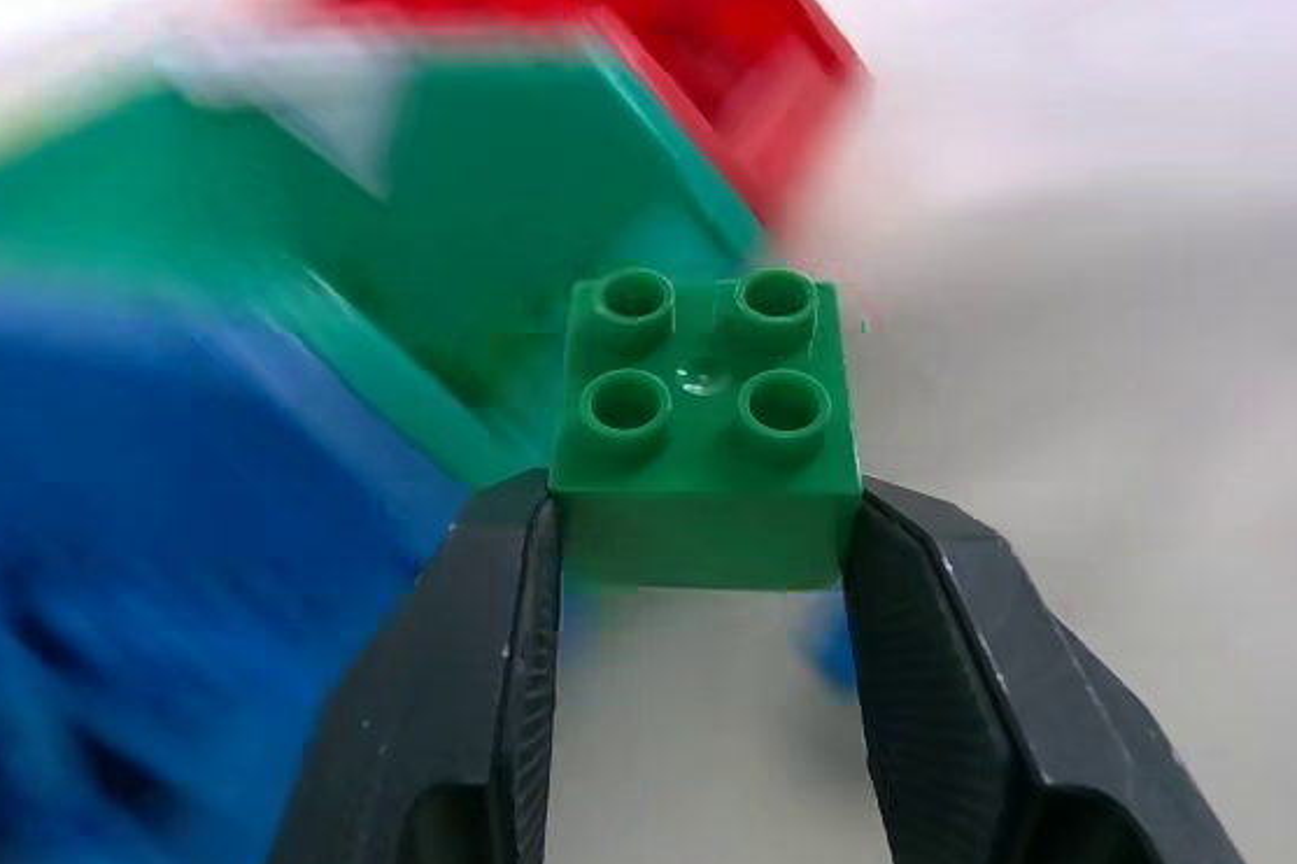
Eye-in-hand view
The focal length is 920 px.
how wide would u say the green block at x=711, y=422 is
3.2 centimeters

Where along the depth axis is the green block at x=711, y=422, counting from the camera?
10.1 centimeters

